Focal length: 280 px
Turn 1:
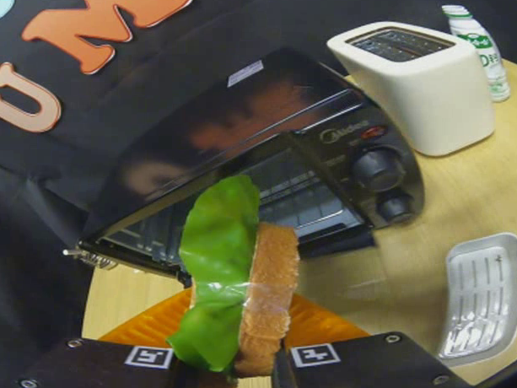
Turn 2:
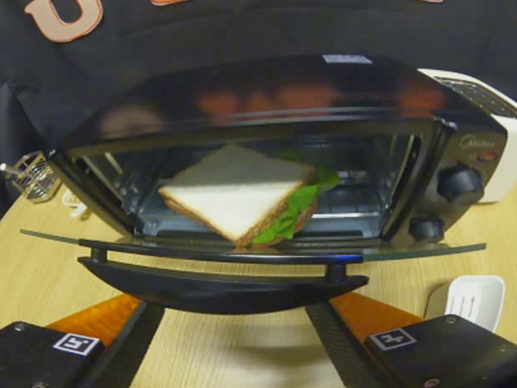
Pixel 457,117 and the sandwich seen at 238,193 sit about 20.5 centimetres from each other.
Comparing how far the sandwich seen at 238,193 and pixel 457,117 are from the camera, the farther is the sandwich seen at 238,193.
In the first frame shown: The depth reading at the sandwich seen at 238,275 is 9.7 centimetres.
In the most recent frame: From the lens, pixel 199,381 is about 21.6 centimetres away.
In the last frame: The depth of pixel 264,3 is 41.5 centimetres.
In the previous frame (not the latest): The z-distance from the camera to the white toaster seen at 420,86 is 19.3 centimetres.
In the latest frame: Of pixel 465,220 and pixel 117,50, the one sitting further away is pixel 117,50.
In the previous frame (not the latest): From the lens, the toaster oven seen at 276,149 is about 16.2 centimetres away.
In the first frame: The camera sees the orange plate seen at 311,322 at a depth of 9.9 centimetres.
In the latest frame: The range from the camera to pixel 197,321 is 26.1 centimetres.
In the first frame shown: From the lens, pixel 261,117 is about 18.7 centimetres away.
